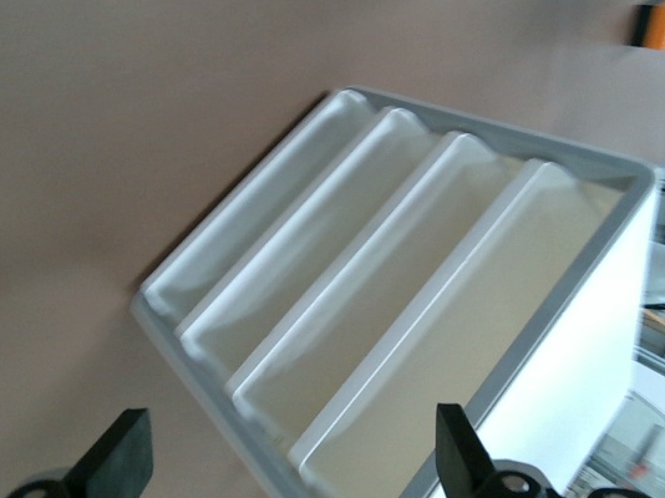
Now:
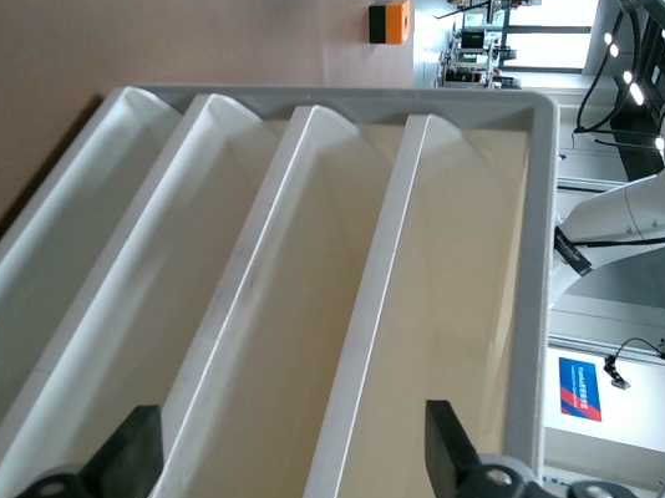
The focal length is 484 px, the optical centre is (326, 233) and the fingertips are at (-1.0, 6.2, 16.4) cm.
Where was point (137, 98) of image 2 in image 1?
[350, 98]
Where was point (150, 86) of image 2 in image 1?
[362, 90]
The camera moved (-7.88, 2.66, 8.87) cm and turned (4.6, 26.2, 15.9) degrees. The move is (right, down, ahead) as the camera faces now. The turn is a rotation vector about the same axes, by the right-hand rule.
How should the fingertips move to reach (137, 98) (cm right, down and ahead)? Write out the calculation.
Same point in image 1: (350, 98)
Lens distortion: small
With the camera's turn undone = (350, 98) rotated by (-4.6, -26.2, -15.9) degrees = (84, 159)
Shift in y = 159 − 98 = 61 px
Pixels from centre = 159 − 233 = -74 px
Depth = (focal length × move down − pixels from centre × move ahead) / shift = (484 × 2.66 − (-74) × 8.87) / 61 = (1287.44 − (-656.38)) / 61 = 1943.82 / 61 = 31.9 cm
Right of the camera = (x − centre x) × depth / focal length = (137 − 326) × 31.9 / 484 = -12.5 cm
Down from the camera = (y − centre y) × depth / focal length = (98 − 233) × 31.9 / 484 = -8.9 cm
From the fingertips = (right, down, depth) − fingertips = (-12.5, -8.9, 31.9) − (-1.0, 6.2, 16.4) = (-11.5, -15.1, 15.5) cm
Between the fingers? no
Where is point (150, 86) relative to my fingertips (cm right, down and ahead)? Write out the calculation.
Same point in image 1: (362, 90)
Lens distortion: small
With the camera's turn undone = (362, 90) rotated by (-4.6, -26.2, -15.9) degrees = (96, 148)
Shift in y = 148 − 86 = 62 px
Pixels from centre = 148 − 233 = -85 px
Depth = (focal length × move down − pixels from centre × move ahead) / shift = (484 × 2.66 − (-85) × 8.87) / 62 = (1287.44 − (-753.95)) / 62 = 2041.39 / 62 = 32.9 cm
Right of the camera ≈ -12.1 cm
Down from the camera ≈ -10.1 cm
From the fingertips = (right, down, depth) − fingertips = (-12.1, -10.1, 32.9) − (-1.0, 6.2, 16.4) = (-11.1, -16.3, 16.5) cm
Between the fingers? no
